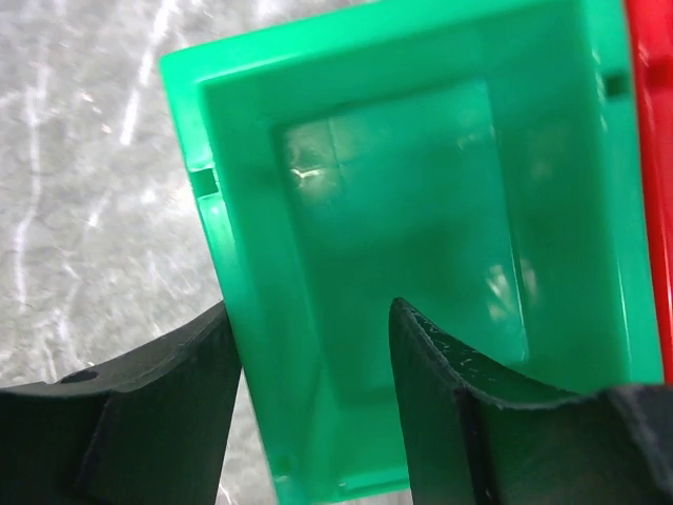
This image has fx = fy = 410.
The green plastic bin at pixel (433,153), left of the hand or right of it?
The green plastic bin at pixel (433,153)? right.
In the direction the fingers point, how far is the green plastic bin at pixel (433,153) ahead of the jaws?
Roughly 6.8 centimeters ahead of the tips.
